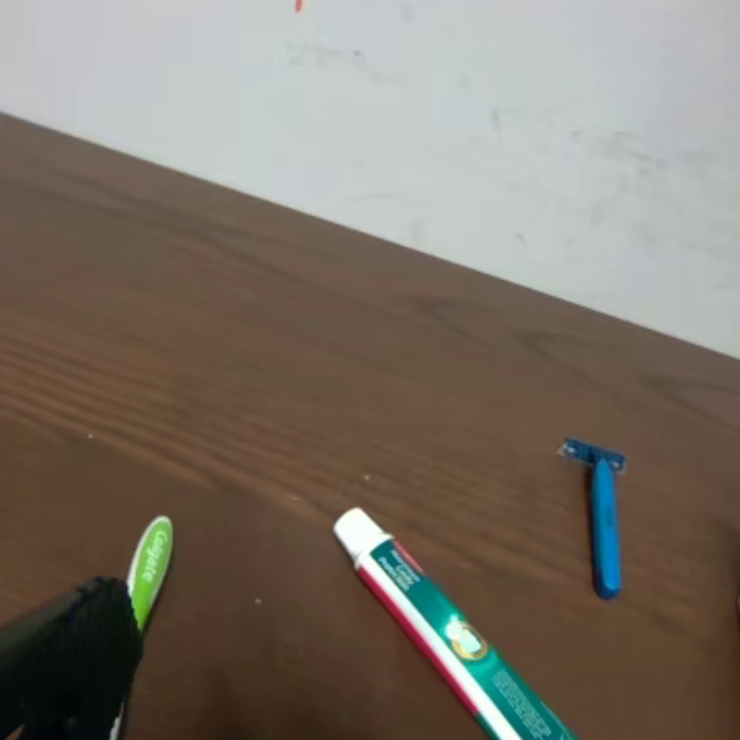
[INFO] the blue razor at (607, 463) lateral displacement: Right by 100 mm
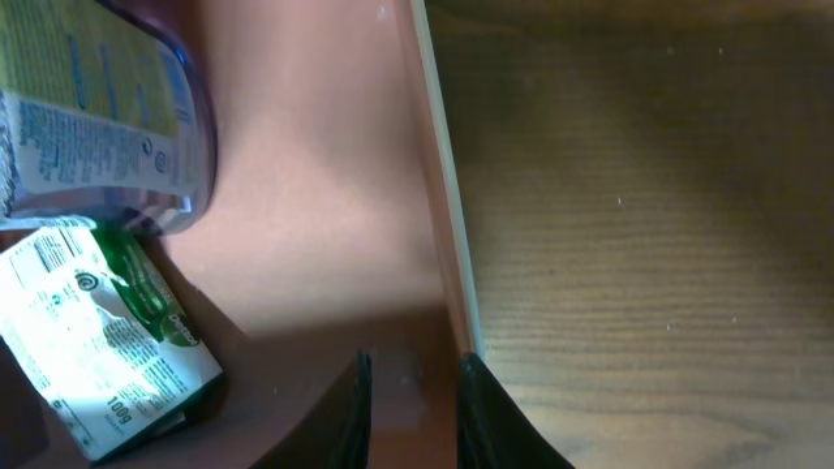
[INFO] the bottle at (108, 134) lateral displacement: Left by 88 mm
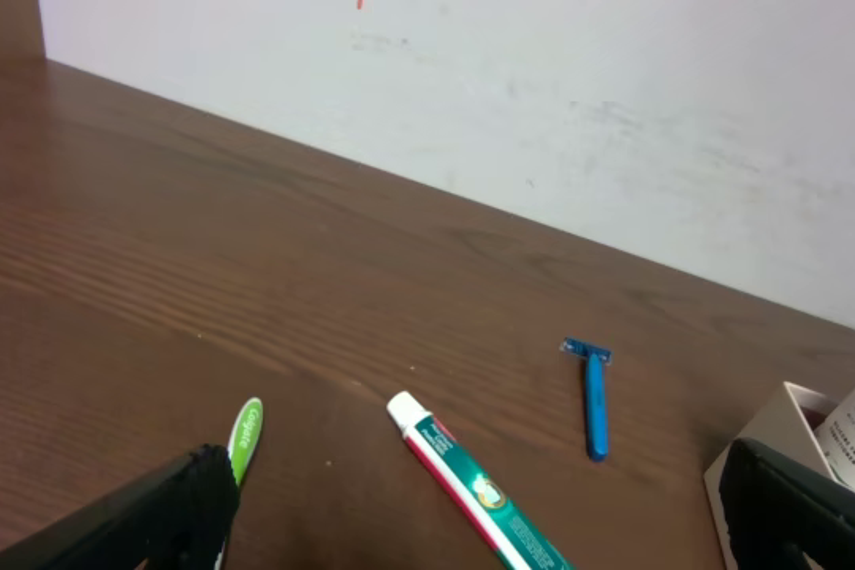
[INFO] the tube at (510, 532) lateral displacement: Right by 22 mm
